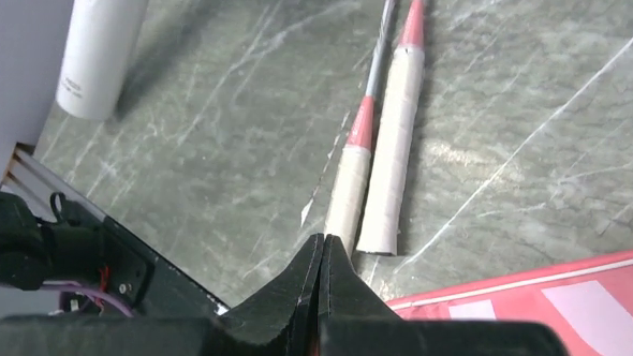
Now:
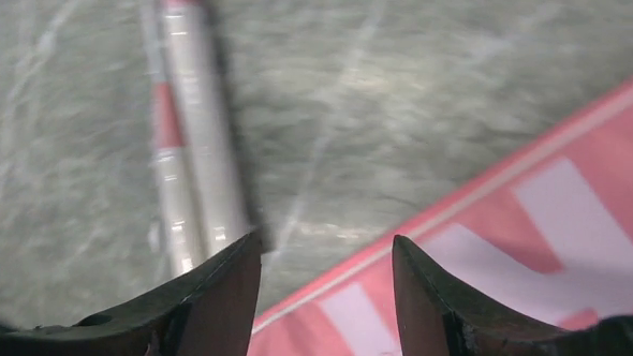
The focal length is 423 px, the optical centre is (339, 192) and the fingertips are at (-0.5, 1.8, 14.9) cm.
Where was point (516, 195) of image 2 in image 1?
out of view
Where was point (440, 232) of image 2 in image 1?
[577, 282]
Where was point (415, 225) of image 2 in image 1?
[555, 271]
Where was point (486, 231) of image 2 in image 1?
[620, 294]
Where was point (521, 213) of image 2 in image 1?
out of view
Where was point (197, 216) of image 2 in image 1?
[360, 207]
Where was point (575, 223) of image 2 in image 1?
out of view
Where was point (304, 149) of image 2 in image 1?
[467, 184]
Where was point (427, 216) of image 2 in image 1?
[567, 267]
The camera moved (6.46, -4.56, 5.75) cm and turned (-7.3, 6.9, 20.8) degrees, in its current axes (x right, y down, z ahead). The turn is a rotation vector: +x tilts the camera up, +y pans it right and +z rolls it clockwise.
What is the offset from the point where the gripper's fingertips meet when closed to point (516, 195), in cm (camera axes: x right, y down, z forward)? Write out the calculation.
Same point in image 1: out of view, so can't triangulate
Depth by eye ≈ 19.1 cm
Right of the camera = (x − centre x) × depth ÷ focal length = (516 − 339) × 19.1 ÷ 423 = 8.0 cm
Down from the camera = (y − centre y) × depth ÷ focal length = (195 − 192) × 19.1 ÷ 423 = 0.1 cm
Offset = (right, down, depth) − fingertips = (8.0, 0.1, 19.1) − (-0.5, 1.8, 14.9) = (8.5, -1.7, 4.2) cm
Would the fingertips close on that exact spot? no
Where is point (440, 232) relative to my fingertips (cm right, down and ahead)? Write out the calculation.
Same point in image 1: (577, 282)
Lens distortion: small
With the camera's turn undone = (577, 282) rotated by (7.3, -6.9, -20.8) degrees = (519, 149)
Shift in y = 149 − 232 = -83 px
Pixels from centre = 149 − 192 = -43 px
Depth = (focal length × move down − pixels from centre × move ahead) ÷ shift = (423 × (-4.56) − (-43) × 5.75) ÷ (-83) = (-1928.88 − (-247.25)) ÷ (-83) = -1681.63 ÷ (-83) = 20.3 cm
Right of the camera = (x − centre x) × depth ÷ focal length = (440 − 339) × 20.3 ÷ 423 = 4.8 cm
Down from the camera = (y − centre y) × depth ÷ focal length = (232 − 192) × 20.3 ÷ 423 = 1.9 cm
Offset = (right, down, depth) − fingertips = (4.8, 1.9, 20.3) − (-0.5, 1.8, 14.9) = (5.3, 0.1, 5.4) cm
Would the fingertips close on that exact spot? no
